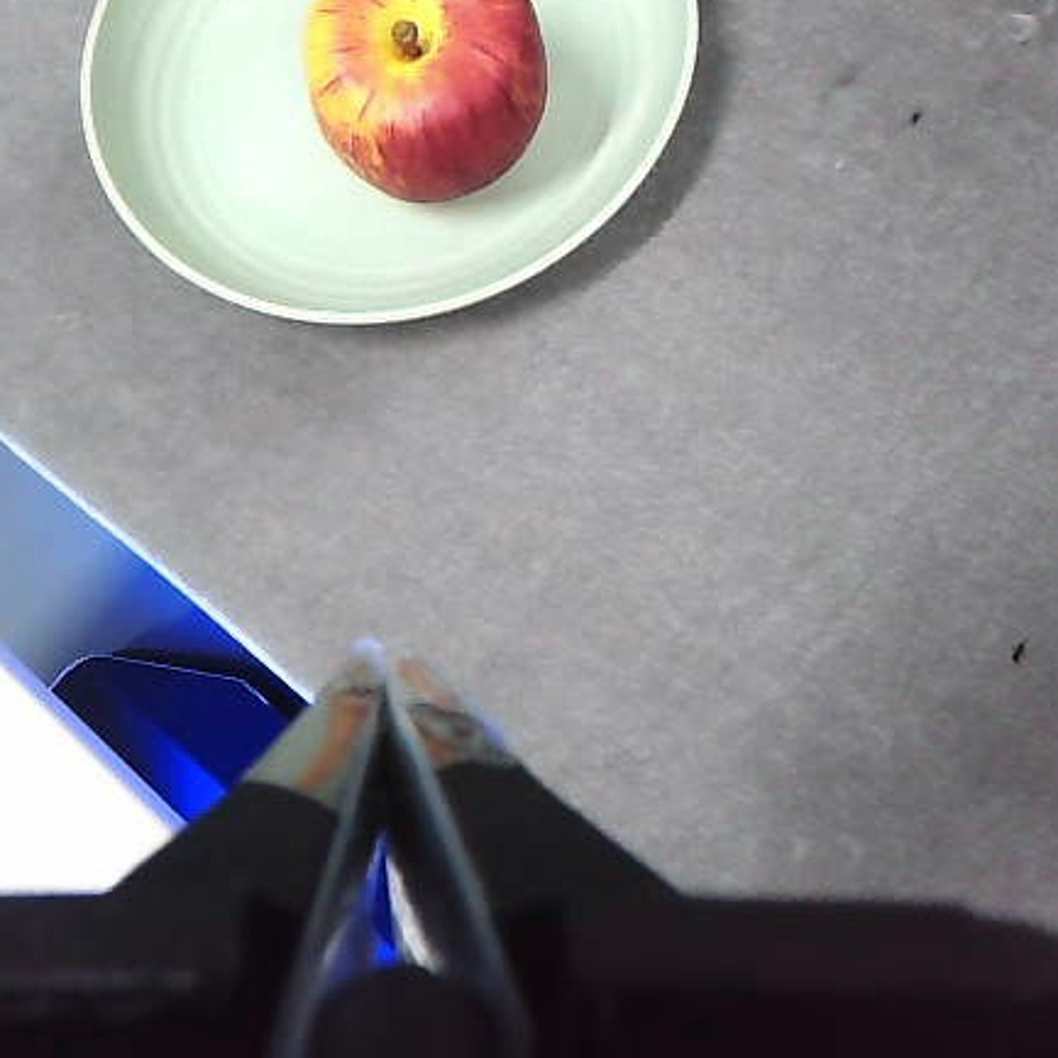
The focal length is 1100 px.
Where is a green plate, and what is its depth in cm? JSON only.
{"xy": [216, 167], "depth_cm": 37.6}
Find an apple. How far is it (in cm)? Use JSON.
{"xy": [423, 30], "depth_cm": 30.3}
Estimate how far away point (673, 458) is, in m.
0.32
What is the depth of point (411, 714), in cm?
11.1
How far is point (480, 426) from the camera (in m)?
0.34
